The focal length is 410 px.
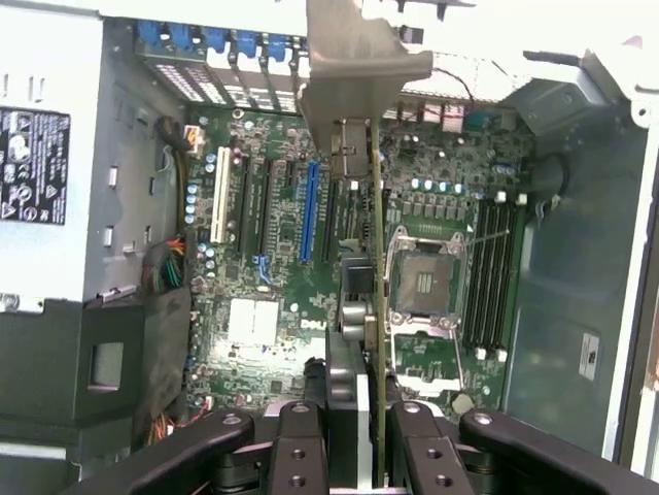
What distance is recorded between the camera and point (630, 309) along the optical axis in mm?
243

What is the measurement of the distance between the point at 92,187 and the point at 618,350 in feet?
1.09

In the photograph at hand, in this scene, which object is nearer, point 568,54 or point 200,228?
point 568,54

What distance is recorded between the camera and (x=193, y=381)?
0.39 meters

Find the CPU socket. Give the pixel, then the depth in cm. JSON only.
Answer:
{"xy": [421, 285], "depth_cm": 38.7}

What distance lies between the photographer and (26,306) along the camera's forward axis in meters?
0.23

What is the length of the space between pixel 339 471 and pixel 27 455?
0.23 m

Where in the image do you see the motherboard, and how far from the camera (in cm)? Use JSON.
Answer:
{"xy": [268, 258], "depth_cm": 38.2}

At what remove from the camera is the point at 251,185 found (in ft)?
1.24

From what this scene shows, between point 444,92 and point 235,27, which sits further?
point 444,92

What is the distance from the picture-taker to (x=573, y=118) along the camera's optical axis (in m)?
0.28

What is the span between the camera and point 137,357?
26.6cm

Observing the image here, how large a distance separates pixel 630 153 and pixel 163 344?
13.60 inches

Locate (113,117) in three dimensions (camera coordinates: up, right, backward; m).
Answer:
(0.084, -0.134, -0.251)

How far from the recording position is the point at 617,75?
0.778 feet

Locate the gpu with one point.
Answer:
[369,308]

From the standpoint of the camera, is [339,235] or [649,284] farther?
[339,235]

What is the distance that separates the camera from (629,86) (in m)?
0.24

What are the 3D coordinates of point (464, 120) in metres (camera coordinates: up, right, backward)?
(0.121, 0.125, -0.371)

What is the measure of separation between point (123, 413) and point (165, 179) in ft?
0.61
